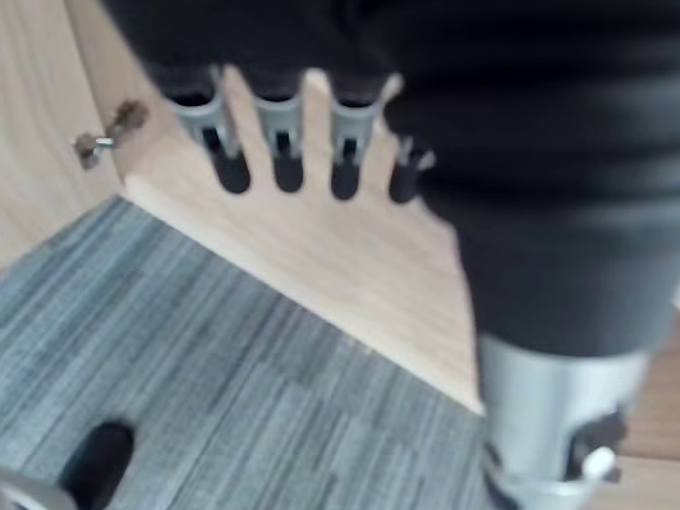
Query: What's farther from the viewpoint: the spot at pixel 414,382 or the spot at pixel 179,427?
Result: the spot at pixel 414,382
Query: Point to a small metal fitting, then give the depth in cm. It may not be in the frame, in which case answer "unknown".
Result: 108,137, 45.3 cm
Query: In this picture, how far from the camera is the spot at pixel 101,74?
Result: 38.0 cm
